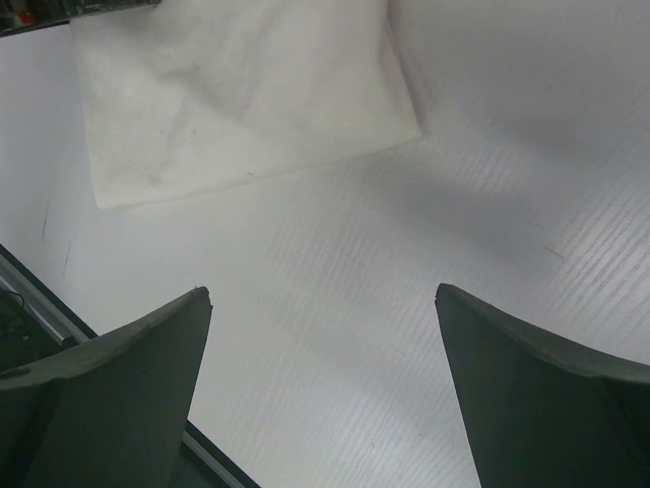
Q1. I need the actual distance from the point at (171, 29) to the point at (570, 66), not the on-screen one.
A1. Approximately 0.25 m

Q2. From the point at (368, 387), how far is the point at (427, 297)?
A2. Approximately 0.07 m

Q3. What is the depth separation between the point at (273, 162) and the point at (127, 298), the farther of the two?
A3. Approximately 0.09 m

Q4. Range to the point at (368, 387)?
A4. Approximately 0.25 m

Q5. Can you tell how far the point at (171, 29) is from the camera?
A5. Approximately 0.27 m

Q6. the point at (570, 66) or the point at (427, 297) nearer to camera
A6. The point at (570, 66)

